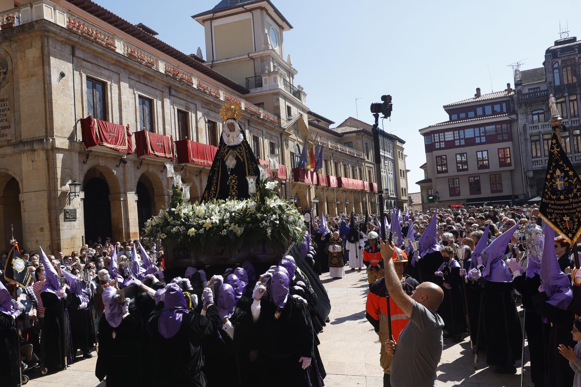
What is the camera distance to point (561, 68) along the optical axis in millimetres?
48378

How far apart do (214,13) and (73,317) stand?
35.0 meters

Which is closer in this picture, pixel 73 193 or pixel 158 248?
pixel 158 248

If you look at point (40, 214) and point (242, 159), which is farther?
point (40, 214)

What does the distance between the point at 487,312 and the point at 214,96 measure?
21.9 metres

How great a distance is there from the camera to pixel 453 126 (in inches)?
2215

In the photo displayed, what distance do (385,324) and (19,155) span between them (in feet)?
50.0

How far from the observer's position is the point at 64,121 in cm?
1597

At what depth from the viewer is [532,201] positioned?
34767 millimetres

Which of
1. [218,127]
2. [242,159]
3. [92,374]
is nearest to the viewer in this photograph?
[92,374]

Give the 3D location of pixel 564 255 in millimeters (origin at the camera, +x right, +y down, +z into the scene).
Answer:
(3545, 803, 6188)

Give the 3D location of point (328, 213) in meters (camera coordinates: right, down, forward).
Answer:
(3.69, 1.98, 46.01)

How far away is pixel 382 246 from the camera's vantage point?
3.83 m

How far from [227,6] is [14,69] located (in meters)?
26.0

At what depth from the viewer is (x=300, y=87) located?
138 ft

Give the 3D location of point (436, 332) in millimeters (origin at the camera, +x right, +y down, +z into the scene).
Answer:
(1075, 1030, 3474)

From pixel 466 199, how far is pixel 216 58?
3444 centimetres

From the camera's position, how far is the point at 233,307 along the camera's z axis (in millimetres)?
5053

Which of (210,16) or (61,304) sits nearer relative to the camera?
(61,304)

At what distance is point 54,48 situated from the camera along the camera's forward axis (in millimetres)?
15739

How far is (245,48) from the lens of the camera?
37.8 metres

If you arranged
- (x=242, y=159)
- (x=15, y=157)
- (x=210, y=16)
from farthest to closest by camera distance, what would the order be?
(x=210, y=16) → (x=15, y=157) → (x=242, y=159)

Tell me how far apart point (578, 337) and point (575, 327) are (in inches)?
3.6
